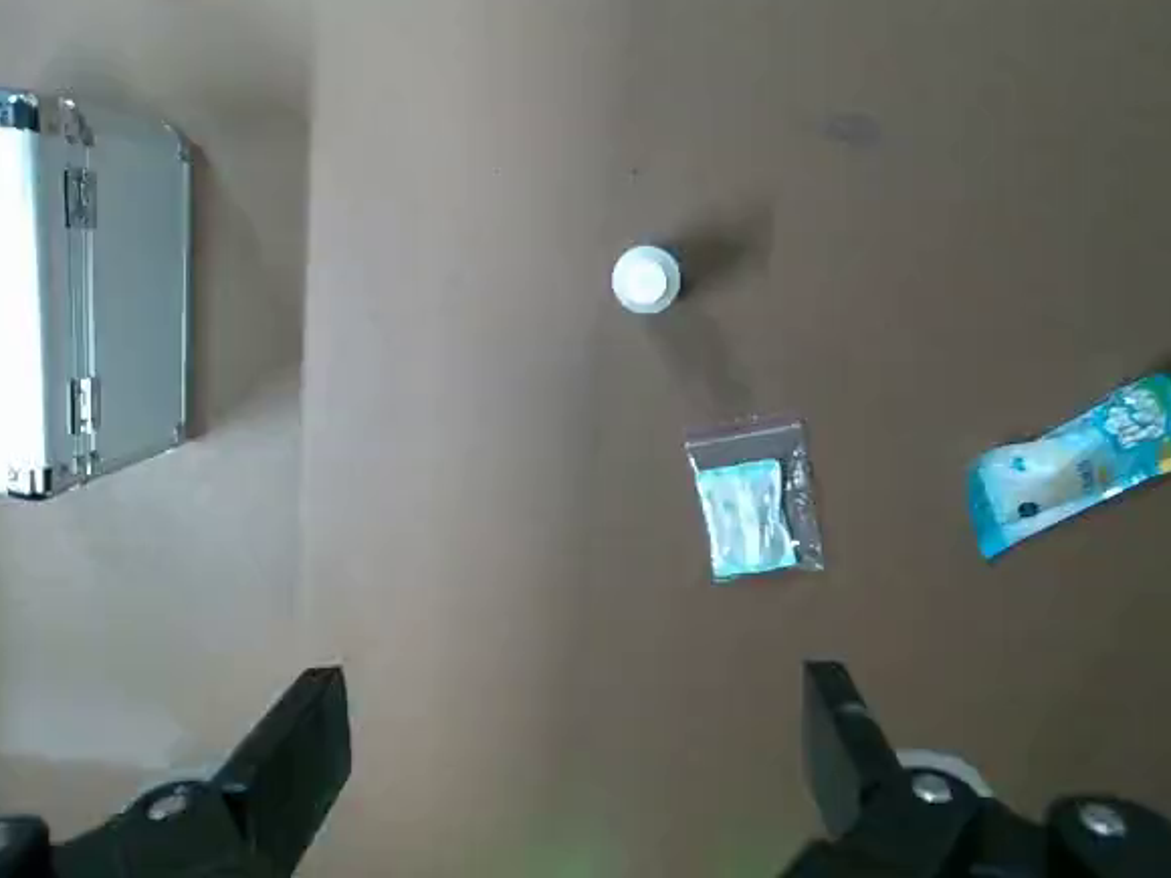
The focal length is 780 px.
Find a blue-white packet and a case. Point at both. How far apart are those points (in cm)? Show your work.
Blue-white packet: at (1139, 434), depth ≈ 56.9 cm
Case: at (81, 182), depth ≈ 48.8 cm
Gap in the image plane ≈ 73.8 cm
Depth gap = 56.9 - 48.8 = 8.1 cm
Total distance = sqrt(gap in the image plane^2 + depth gap^2) = sqrt(73.8^2 + 8.1^2) = 74.2 cm
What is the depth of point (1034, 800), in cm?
64.0
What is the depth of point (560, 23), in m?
0.561
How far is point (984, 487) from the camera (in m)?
0.592
